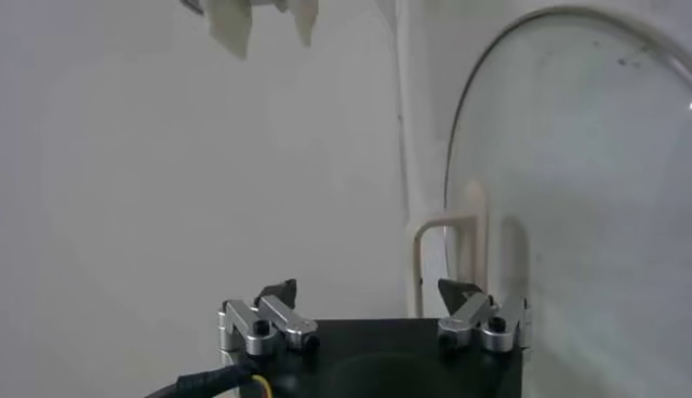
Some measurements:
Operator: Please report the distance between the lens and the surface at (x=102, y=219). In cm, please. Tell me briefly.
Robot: The distance between the lens and the surface at (x=102, y=219) is 58.9 cm.
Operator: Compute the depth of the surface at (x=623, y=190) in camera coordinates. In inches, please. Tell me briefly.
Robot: From the lens, the surface at (x=623, y=190) is about 5.5 in away.
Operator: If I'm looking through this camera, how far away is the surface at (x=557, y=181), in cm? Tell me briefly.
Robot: From the viewpoint of this photo, the surface at (x=557, y=181) is 17.9 cm away.
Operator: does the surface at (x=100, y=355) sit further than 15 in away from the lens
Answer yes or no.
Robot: yes
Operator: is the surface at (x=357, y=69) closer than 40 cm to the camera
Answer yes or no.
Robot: no
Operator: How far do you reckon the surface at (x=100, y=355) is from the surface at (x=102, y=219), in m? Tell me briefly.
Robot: The surface at (x=102, y=219) lies at a distance from the surface at (x=100, y=355) of about 0.245 m.
